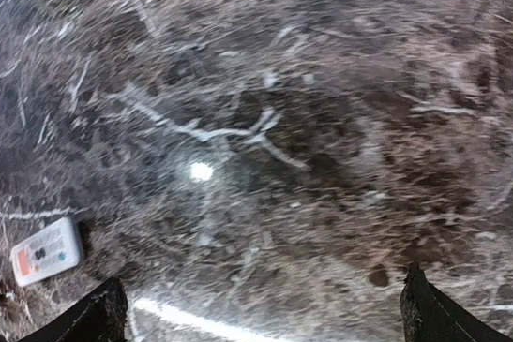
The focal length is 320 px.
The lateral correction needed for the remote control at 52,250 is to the left.
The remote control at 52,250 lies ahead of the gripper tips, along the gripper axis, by 124 mm.
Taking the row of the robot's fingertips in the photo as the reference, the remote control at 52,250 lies above it.
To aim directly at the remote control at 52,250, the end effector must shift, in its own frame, down.
